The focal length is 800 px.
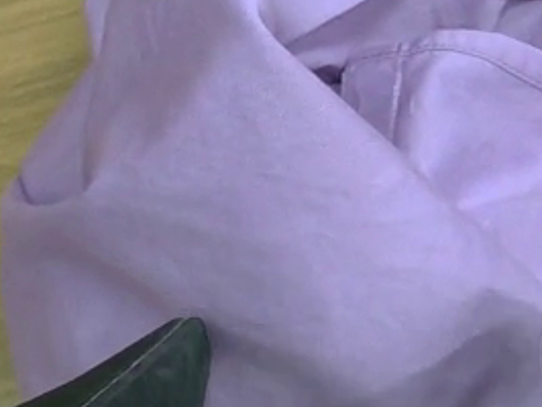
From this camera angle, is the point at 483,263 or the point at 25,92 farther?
the point at 25,92

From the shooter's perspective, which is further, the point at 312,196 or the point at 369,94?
the point at 369,94

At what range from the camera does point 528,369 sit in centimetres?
15.3

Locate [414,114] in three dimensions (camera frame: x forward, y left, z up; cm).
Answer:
(23.1, -4.2, 2.6)

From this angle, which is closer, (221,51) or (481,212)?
(221,51)

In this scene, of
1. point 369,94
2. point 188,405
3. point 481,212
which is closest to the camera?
point 188,405

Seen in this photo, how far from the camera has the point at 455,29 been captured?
0.818 ft

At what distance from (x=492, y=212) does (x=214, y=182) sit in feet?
0.326

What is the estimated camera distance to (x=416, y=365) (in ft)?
0.479

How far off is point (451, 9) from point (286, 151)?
5.12 inches

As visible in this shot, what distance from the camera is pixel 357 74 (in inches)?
9.88

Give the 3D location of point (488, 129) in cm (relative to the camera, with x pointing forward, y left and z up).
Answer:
(23.6, -6.5, 2.3)

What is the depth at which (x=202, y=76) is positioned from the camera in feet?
0.513

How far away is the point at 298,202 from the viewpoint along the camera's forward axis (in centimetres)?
15.0

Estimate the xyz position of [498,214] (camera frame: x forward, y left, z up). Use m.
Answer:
(0.220, -0.064, -0.003)

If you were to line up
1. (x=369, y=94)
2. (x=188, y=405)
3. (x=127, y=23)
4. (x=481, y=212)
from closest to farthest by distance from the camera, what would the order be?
(x=188, y=405) < (x=127, y=23) < (x=481, y=212) < (x=369, y=94)

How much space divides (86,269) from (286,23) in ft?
0.347

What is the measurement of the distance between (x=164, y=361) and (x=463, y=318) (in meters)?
0.056

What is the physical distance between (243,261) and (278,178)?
0.017 meters

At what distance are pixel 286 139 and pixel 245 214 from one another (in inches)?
0.63

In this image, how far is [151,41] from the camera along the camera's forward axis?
0.172 metres

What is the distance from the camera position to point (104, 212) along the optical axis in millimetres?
161

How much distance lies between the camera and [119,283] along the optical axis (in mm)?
164
